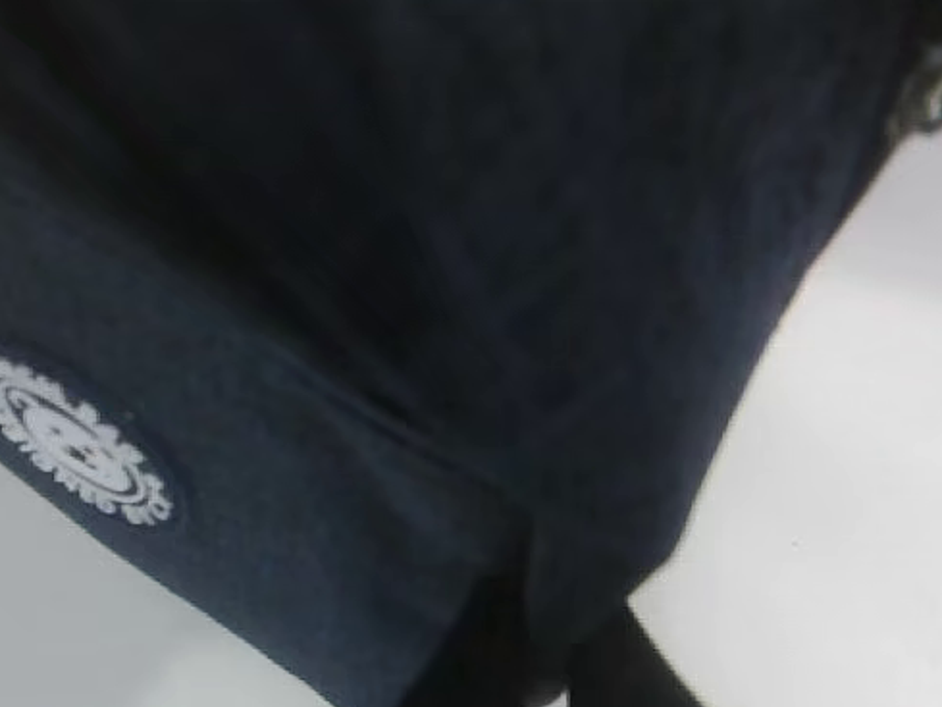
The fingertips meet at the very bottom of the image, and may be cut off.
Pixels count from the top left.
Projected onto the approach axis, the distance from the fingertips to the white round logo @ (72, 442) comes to 0.03m.
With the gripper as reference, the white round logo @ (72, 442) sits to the left.
